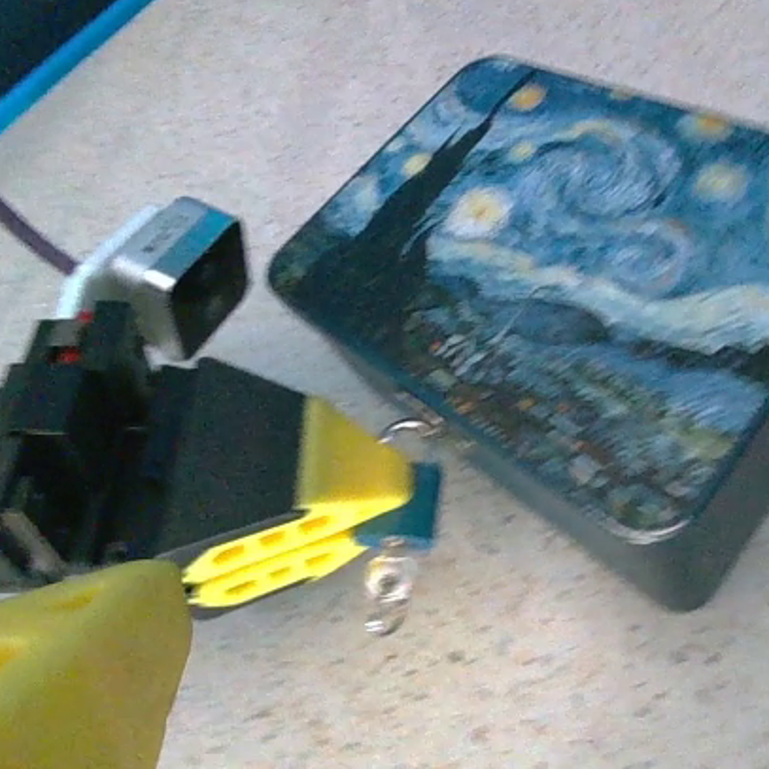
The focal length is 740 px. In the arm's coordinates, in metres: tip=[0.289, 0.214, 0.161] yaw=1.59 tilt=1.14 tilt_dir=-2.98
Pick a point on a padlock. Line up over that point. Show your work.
Padlock: at (418, 501)
Going straight down, the gripper lands at: (654, 757)
Offset right in the picture ≈ -0.057 m
Offset up in the picture ≈ 0.065 m
Picture right, in the arm's axes = (cos(yaw), sin(yaw)) = (cos(1.59), sin(1.59)) = (-0.019, 1.000)
Picture up, in the arm's axes = (-sin(yaw), cos(yaw)) = (-1.000, -0.019)
Move = offset right × picture right + offset up × picture up = -0.057 × (-0.019, 1.000) + 0.065 × (-1.000, -0.019) = (-0.064, -0.058) m
Goal = tip + move = (0.289, 0.214) + (-0.064, -0.058) = (0.225, 0.156) m
Distance to move = √((-0.064)² + (-0.058)²) = 0.086 m
Lined up before moving (within 0.02 m)? 0.086 ≥ 0.02, so no
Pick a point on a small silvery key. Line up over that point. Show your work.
Small silvery key: at (382, 581)
Going straight down, the gripper lands at: (654, 757)
Offset right in the picture ≈ -0.087 m
Offset up in the picture ≈ 0.058 m
Picture right, in the arm's axes = (cos(yaw), sin(yaw)) = (cos(1.59), sin(1.59)) = (-0.019, 1.000)
Picture up, in the arm's axes = (-sin(yaw), cos(yaw)) = (-1.000, -0.019)
Move = offset right × picture right + offset up × picture up = -0.087 × (-0.019, 1.000) + 0.058 × (-1.000, -0.019) = (-0.056, -0.088) m
Goal = tip + move = (0.289, 0.214) + (-0.056, -0.088) = (0.233, 0.126) m
Distance to move = √((-0.056)² + (-0.088)²) = 0.104 m
Lined up before moving (within 0.02 m)? 0.104 ≥ 0.02, so no
